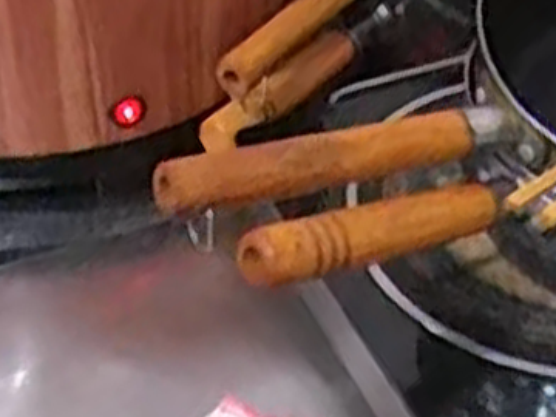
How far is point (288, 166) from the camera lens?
18.15 inches

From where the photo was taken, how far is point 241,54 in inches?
25.61

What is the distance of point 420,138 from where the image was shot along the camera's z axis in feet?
1.634

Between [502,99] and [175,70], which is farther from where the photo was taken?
[175,70]

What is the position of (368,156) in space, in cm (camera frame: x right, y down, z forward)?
(3.8, -2.2, 48.4)

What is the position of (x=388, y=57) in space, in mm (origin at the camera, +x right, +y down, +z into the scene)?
(75, -102, 784)

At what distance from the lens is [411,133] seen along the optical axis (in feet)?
1.625

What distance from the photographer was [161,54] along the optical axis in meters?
0.658

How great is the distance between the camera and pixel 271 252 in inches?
17.49

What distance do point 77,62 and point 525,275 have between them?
0.869ft

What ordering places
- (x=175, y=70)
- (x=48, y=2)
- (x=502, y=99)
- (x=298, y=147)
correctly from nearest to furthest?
(x=298, y=147) → (x=502, y=99) → (x=48, y=2) → (x=175, y=70)

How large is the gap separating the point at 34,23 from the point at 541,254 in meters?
0.282

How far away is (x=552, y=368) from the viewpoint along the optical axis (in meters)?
0.568

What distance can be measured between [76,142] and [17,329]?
0.369 feet

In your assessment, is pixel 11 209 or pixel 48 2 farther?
pixel 11 209

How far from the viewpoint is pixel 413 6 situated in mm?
771

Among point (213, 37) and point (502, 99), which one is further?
point (213, 37)

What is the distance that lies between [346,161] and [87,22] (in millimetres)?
207

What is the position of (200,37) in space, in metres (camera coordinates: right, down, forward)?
(-0.045, -0.098, 0.667)

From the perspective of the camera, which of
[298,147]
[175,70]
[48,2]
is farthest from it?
[175,70]

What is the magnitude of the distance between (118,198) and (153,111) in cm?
6.5

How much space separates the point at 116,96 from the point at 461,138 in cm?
23.0

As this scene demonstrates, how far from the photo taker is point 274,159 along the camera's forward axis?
458 mm
